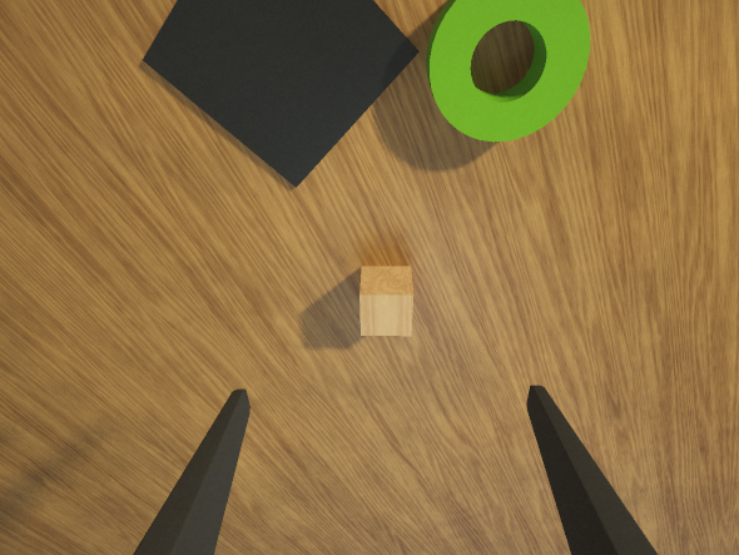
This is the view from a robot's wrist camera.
[request] Report the depth value at the spot at column 512, row 315.
[reply] The spot at column 512, row 315 sits about 29.4 centimetres away.
[request] The spot at column 735, row 69 from the tile near column 281, row 63, distance?
[reply] Around 21.2 centimetres, point to point.
[request] How far from the camera would you say the tile near column 281, row 63 is?
[reply] Approximately 21.1 centimetres.
